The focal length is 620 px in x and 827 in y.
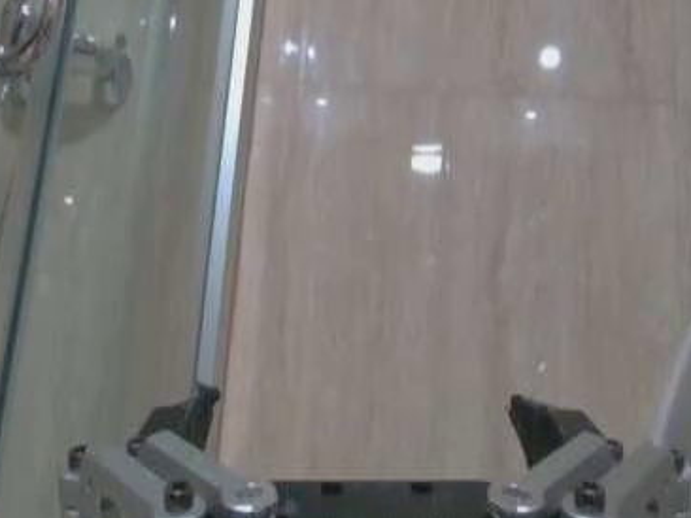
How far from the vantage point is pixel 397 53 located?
888 millimetres

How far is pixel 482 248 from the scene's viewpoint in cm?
80.1

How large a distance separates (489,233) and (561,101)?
0.579 ft

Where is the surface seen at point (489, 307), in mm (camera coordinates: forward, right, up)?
(781, 181, -45)

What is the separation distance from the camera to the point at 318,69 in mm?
905

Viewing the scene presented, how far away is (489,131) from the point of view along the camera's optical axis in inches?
32.95

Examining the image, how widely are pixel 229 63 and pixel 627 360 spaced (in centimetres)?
60.4

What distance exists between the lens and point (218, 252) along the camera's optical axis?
823 mm

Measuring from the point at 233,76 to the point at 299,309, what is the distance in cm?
26.9

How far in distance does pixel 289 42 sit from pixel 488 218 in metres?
0.360

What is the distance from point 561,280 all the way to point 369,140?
0.292 metres

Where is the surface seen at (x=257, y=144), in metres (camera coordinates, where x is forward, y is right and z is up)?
(0.886, -0.129, 0.124)

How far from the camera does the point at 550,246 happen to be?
788mm

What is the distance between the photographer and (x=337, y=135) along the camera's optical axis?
2.858ft

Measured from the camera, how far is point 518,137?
0.829m

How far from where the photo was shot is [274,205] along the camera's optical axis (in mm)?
861

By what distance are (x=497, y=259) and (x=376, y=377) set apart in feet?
0.630

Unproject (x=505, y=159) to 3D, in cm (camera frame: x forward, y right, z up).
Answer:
(82.5, 21.3, 10.0)
